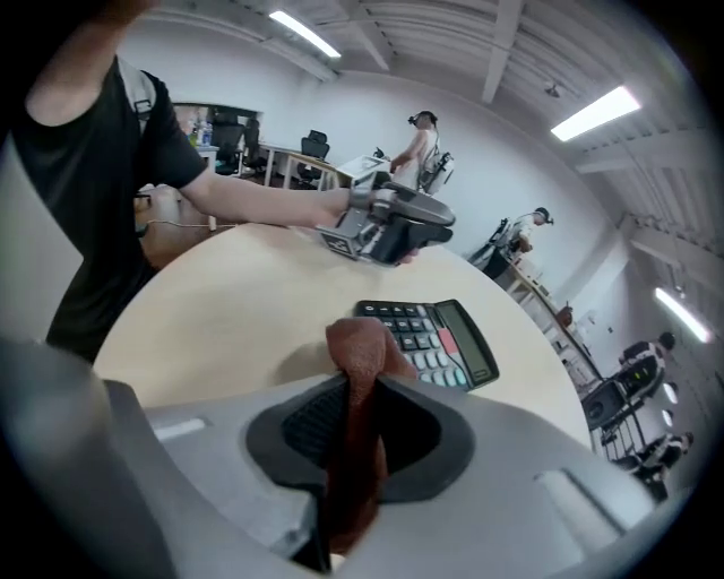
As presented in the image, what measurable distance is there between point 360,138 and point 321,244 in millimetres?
3574

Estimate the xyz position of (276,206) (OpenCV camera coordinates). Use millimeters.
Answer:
(-147, -141, 252)

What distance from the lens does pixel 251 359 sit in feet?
0.417

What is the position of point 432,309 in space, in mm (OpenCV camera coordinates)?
(90, 25, 213)

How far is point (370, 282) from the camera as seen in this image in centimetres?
26.2

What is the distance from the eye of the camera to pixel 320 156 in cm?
247.7

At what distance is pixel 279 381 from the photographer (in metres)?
0.124

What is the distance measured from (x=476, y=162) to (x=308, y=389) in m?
3.324

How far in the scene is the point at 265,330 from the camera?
0.150 m

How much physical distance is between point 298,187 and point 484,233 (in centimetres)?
363.1

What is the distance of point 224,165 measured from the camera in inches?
64.86

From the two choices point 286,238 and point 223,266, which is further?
point 286,238

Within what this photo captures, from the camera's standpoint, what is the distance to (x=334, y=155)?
2.922 metres

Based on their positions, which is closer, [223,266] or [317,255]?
[223,266]

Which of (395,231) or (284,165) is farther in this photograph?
(284,165)

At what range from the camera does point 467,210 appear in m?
2.409

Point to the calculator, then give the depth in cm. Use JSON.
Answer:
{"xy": [437, 335], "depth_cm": 18.2}

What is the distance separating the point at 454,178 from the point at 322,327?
316.6 centimetres

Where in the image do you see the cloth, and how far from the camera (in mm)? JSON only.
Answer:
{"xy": [356, 352], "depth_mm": 97}
